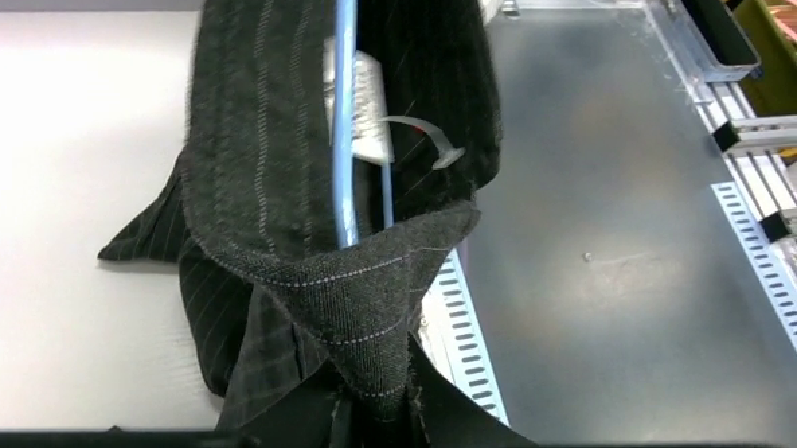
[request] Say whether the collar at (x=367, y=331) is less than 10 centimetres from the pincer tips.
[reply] Yes
